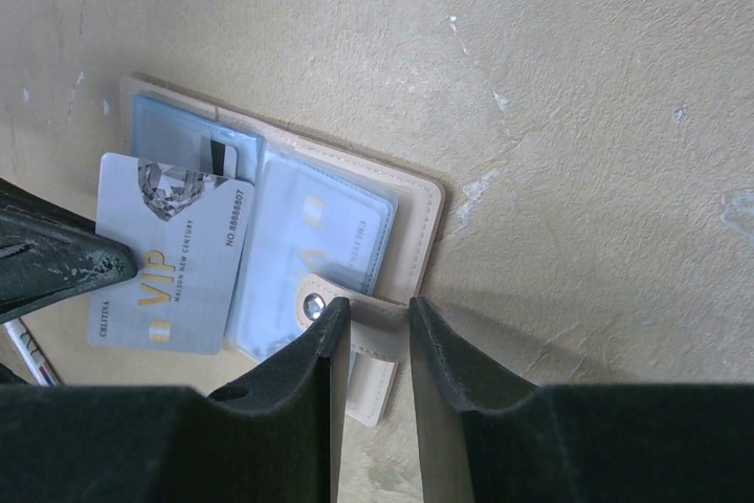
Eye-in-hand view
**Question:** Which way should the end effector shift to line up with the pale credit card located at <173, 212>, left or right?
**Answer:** Left.

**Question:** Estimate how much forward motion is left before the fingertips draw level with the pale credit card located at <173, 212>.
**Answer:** 4.1 cm.

